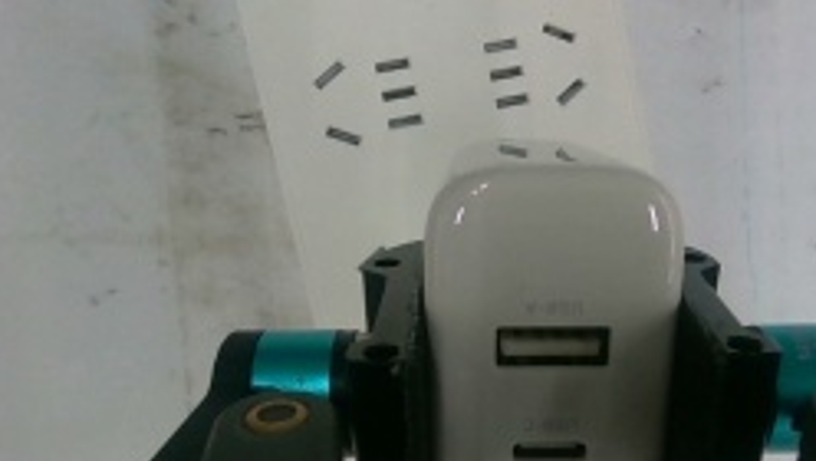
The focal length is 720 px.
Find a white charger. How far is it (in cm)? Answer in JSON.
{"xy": [551, 235], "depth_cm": 8.8}
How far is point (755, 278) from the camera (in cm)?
21.1
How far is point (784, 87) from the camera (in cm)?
20.8
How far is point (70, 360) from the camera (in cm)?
18.3
